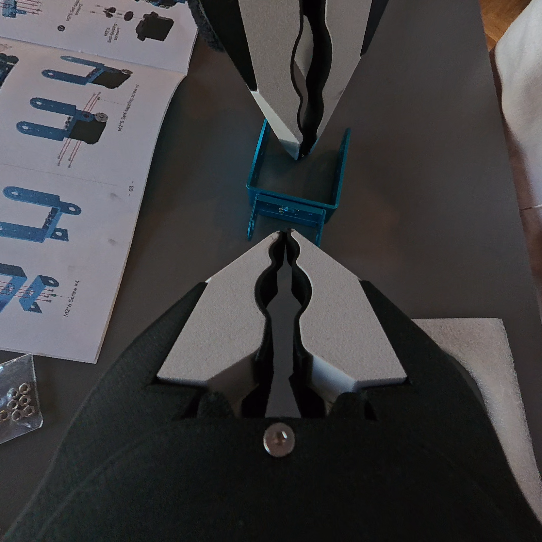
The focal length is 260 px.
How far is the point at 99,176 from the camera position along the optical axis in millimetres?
172

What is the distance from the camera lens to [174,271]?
0.169 meters

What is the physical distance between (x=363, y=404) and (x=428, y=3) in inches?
13.10

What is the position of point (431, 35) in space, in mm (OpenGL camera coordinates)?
(139, 204, -207)

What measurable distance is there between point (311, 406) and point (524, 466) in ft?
0.387

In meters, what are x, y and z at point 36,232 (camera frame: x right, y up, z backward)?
(-0.142, 0.024, -0.169)

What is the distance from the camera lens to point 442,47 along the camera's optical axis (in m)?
0.205

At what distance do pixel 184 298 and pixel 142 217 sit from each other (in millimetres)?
108

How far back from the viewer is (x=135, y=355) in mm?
74

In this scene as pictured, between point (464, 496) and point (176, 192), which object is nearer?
point (464, 496)

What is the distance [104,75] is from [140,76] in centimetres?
2.3

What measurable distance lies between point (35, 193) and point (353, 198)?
0.204 metres

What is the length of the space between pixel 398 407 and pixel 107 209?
18.6cm

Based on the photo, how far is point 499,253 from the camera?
0.572 ft

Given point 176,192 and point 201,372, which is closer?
point 201,372

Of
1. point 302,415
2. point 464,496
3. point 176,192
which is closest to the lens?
point 464,496

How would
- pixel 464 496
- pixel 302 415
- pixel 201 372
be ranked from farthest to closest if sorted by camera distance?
1. pixel 302 415
2. pixel 201 372
3. pixel 464 496

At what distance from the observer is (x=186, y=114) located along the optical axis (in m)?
0.189

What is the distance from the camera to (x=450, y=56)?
0.668 feet

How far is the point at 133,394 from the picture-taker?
66mm

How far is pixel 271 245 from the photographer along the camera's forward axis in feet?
0.384

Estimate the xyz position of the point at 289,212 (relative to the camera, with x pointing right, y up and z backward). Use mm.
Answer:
(12, 38, -164)

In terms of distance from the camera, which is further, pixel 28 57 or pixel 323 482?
pixel 28 57
